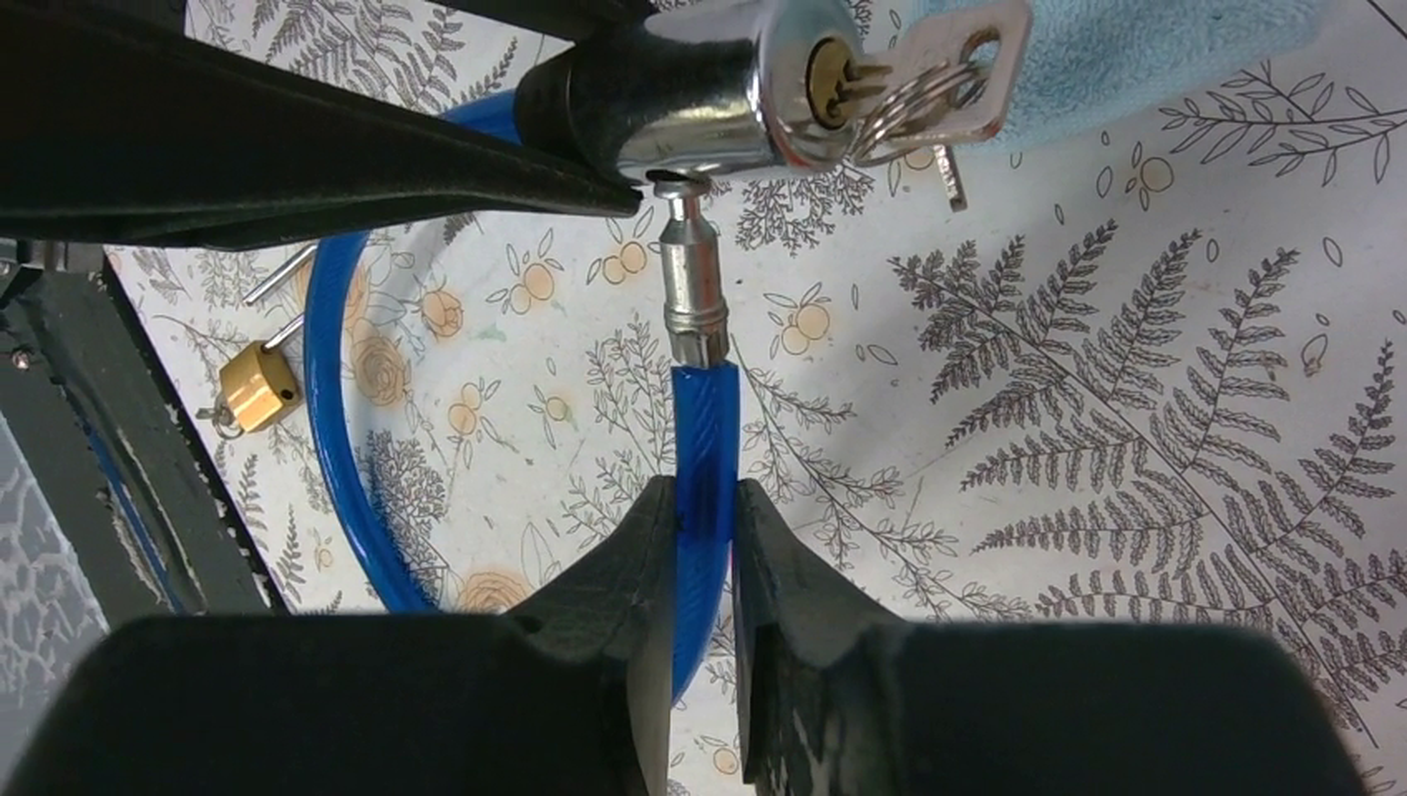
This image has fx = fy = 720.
- To pick up the lock at pixel <261, 393>, how wide is it across?
- 0.030 m.
- Okay, the light blue towel at pixel <1120, 53> versus the lock at pixel <261, 393>: which one's closer to the camera?
- The light blue towel.
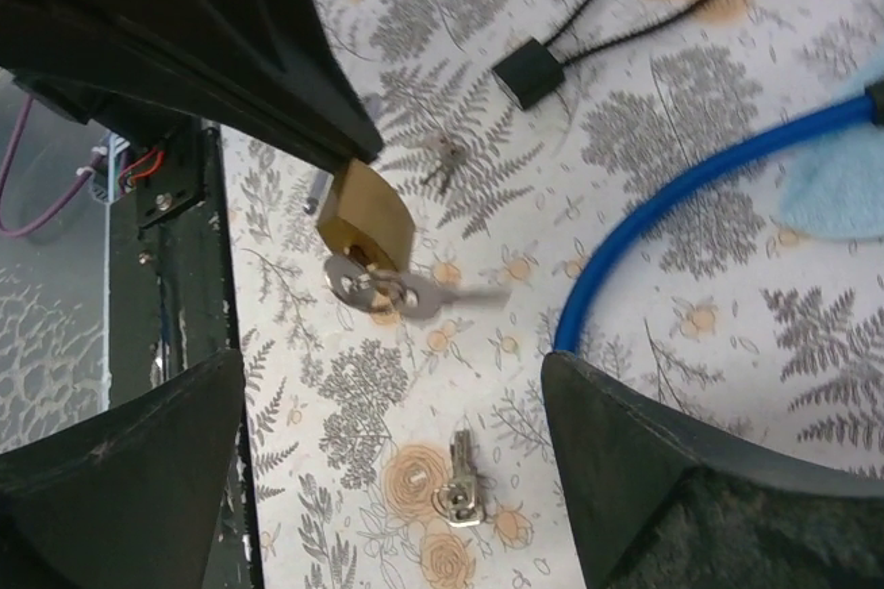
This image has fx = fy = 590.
- To pick up the brass padlock at pixel <364, 224>, how wide is it across?
- 0.027 m.
- Okay, the brass padlock at pixel <364, 224> versus the light-blue cloth at pixel <873, 187>: which one's closer to the camera?
- The brass padlock.
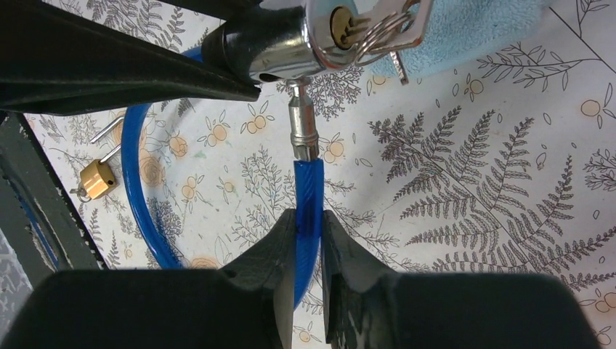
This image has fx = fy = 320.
- Okay, the light blue towel at pixel <473, 25> versus the lock at pixel <99, 183>: which one's closer to the camera?
- The light blue towel.
